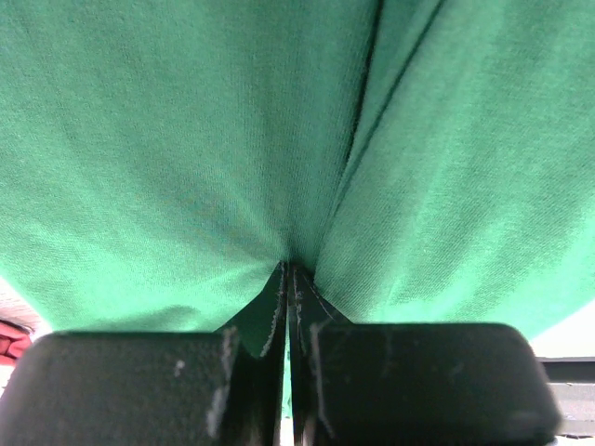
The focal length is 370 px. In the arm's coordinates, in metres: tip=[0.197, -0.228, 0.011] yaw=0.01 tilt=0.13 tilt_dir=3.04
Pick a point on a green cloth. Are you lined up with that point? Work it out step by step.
Green cloth: at (397, 146)
Going straight down, the gripper lands at: (290, 269)
Offset right in the image ≈ 0.028 m
Offset up in the image ≈ 0.069 m
Image right, in the arm's axes = (cos(yaw), sin(yaw)) = (cos(0.01), sin(0.01)) = (1.000, 0.010)
Image up, in the arm's axes = (-sin(yaw), cos(yaw)) = (-0.010, 1.000)
Move = offset right · image right + offset up · image up = 0.028 · (1.000, 0.010) + 0.069 · (-0.010, 1.000) = (0.027, 0.069) m
Target = tip + move = (0.197, -0.228) + (0.027, 0.069) = (0.224, -0.159) m
Distance to move = √(0.027² + 0.069²) = 0.074 m
Lined up (within 0.02 m)? 0.074 ≥ 0.02, so no
